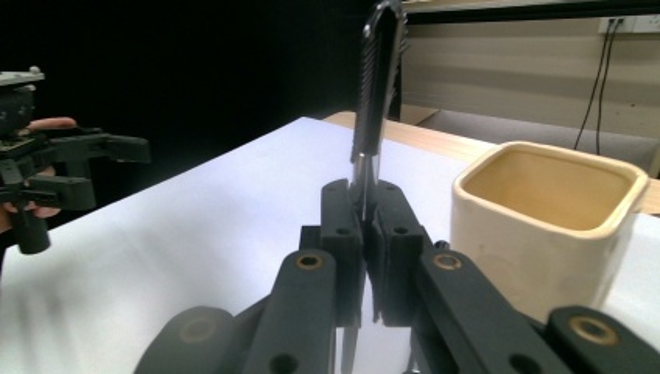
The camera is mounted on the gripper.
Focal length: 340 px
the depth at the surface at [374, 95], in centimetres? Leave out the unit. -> 7.7
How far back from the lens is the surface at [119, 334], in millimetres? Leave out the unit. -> 292
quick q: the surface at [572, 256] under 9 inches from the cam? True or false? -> true
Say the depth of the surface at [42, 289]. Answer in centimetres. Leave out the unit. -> 36.4
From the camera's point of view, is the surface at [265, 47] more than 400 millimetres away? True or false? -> true
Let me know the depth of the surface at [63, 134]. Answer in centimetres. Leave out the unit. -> 31.6
